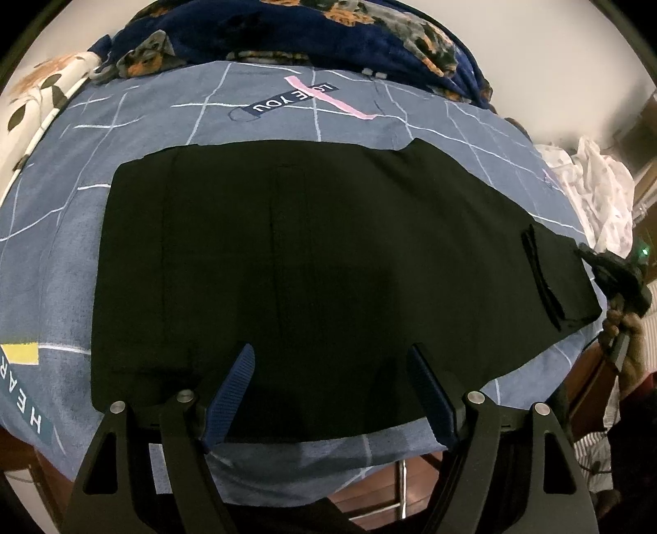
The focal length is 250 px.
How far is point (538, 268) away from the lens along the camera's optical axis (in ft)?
0.760

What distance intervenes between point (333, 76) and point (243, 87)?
0.470ft

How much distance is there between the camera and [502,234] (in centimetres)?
22.5

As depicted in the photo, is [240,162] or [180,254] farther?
[240,162]

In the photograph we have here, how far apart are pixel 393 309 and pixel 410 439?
0.285 ft

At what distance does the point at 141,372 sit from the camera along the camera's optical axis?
9.7 centimetres

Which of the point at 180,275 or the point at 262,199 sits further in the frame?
the point at 262,199

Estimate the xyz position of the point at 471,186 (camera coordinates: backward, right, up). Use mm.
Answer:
(-235, 156, 101)

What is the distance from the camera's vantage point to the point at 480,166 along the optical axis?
29.7 centimetres

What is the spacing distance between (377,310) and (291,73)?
34.2 cm

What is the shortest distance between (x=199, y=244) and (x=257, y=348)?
2.56 inches

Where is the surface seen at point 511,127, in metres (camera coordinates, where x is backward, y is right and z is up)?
(-0.488, 0.519, 0.430)

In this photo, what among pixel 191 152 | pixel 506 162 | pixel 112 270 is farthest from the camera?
pixel 506 162

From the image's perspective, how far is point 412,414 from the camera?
0.420ft

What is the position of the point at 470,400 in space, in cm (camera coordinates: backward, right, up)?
(-6.7, 4.7, -4.1)

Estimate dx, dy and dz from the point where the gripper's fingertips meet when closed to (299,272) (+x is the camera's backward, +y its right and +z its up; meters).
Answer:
(-0.010, -0.016, 0.038)

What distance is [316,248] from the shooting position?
147 mm

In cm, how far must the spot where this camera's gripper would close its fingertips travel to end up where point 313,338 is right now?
0.9

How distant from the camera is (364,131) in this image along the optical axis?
0.805ft

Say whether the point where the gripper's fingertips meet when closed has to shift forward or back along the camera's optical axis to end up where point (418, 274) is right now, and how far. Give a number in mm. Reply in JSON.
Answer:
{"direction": "forward", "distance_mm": 33}

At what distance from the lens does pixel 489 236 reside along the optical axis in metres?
0.213

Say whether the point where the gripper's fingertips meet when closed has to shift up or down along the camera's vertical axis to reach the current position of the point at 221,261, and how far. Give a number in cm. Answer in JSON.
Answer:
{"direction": "up", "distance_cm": 4.4}

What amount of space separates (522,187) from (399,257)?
36.2cm

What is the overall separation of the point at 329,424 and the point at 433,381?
0.214ft

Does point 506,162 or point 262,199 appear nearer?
point 262,199

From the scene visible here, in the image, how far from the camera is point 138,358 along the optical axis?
0.099 metres

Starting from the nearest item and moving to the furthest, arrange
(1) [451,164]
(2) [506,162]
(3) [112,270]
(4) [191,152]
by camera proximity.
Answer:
(3) [112,270] → (4) [191,152] → (1) [451,164] → (2) [506,162]
